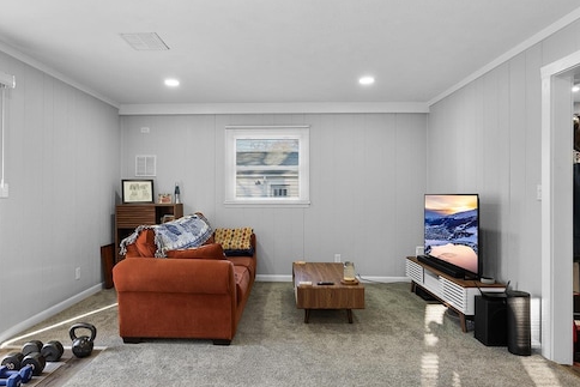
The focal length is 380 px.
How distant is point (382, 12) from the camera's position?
9.19 feet

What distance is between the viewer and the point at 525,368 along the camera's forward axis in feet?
9.10

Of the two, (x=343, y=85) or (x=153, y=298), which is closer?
(x=153, y=298)

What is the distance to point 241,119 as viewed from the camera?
551 cm

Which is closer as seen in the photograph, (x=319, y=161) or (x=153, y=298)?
(x=153, y=298)

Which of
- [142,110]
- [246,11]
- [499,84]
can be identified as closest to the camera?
[246,11]

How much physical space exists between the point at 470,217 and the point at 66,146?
421 centimetres

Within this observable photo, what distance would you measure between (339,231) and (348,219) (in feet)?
0.68

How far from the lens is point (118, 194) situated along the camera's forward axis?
5.34m

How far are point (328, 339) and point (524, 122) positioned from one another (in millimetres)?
2421

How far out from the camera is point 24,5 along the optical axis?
252cm

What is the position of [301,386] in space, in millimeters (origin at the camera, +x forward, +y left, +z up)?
(2390, -69, -1226)

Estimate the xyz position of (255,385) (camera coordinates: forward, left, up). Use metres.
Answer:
(2.39, 0.22, -1.23)

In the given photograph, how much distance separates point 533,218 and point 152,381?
3125mm

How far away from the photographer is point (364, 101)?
5.40 meters

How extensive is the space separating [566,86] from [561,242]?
1.14 meters

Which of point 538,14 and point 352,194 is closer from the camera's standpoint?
point 538,14

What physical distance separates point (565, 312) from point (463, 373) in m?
0.93

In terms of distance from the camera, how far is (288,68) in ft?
13.1

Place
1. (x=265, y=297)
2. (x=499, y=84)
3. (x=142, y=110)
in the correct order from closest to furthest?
(x=499, y=84) → (x=265, y=297) → (x=142, y=110)

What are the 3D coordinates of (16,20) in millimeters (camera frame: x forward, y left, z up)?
(2745, 2012, 1264)

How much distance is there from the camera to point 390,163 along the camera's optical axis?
5.55 metres

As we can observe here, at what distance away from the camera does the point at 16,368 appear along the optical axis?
2386 millimetres
